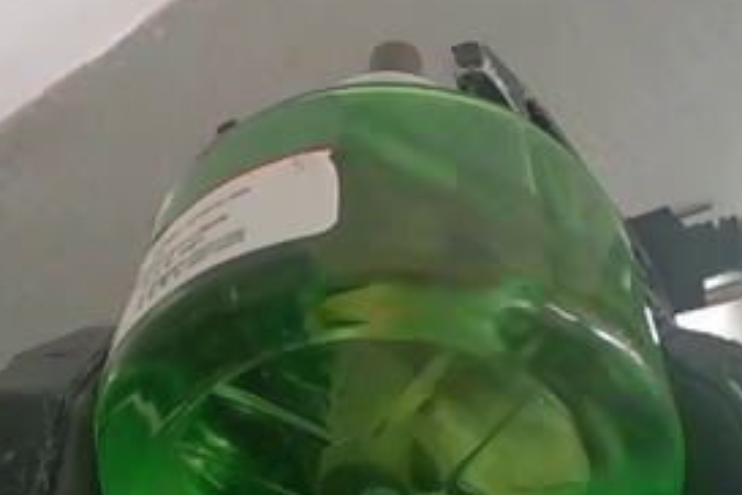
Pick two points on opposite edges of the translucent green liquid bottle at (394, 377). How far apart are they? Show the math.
Real size ≈ 4.0 cm
Opposite edges: (98, 454), (645, 312)
Size in the image = sqrt((645 - 98)^2 + (454 - 312)^2) = 565 px
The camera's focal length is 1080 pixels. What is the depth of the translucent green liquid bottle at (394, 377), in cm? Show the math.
Depth = focal length * real size / size in the image = 1080 * 4.0 / 565 = 7.6 cm
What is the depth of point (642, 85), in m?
0.743
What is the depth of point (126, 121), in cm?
65.6
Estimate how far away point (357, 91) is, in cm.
9.4
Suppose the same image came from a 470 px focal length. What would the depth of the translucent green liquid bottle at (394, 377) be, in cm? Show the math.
Depth = focal length * real size / size in the image = 470 * 4.0 / 565 = 3.3 cm
